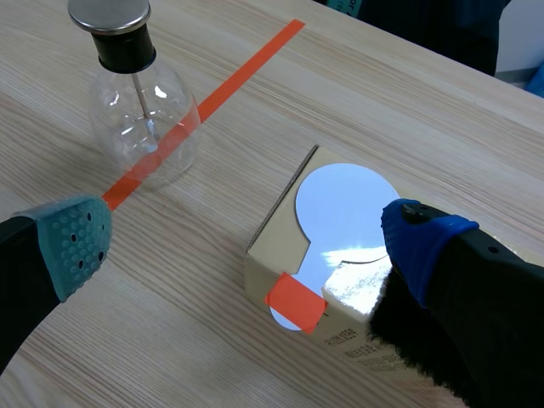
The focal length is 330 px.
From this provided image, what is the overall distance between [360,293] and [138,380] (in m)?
0.180

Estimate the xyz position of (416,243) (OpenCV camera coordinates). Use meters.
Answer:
(0.041, 0.012, 0.097)

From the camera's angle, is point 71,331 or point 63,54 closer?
point 71,331

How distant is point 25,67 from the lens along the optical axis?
392 millimetres

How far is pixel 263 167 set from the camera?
1.144ft

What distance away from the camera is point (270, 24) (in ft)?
1.555

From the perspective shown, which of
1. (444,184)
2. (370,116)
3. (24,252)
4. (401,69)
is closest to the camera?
(24,252)

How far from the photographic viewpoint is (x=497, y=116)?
0.419m

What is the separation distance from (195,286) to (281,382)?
0.102 m

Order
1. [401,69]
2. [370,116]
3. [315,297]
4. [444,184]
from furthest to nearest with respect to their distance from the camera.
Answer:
[401,69] > [370,116] > [444,184] > [315,297]

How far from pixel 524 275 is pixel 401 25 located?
0.568 meters

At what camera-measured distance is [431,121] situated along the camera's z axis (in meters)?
0.404

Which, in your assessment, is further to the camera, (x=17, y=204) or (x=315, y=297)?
(x=17, y=204)

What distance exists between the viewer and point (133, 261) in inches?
11.33

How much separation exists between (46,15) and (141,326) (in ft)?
1.461

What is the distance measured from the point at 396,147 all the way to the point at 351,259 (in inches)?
9.00

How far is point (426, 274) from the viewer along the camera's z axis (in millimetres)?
92

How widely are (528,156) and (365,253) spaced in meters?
0.325

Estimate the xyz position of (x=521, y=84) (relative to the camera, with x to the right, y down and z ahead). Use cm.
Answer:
(119.2, -57.5, 159.9)

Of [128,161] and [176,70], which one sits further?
[176,70]

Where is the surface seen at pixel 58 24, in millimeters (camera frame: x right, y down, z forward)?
(-292, -238, 437)

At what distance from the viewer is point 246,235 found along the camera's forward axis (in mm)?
310

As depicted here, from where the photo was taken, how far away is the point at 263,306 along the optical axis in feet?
0.887
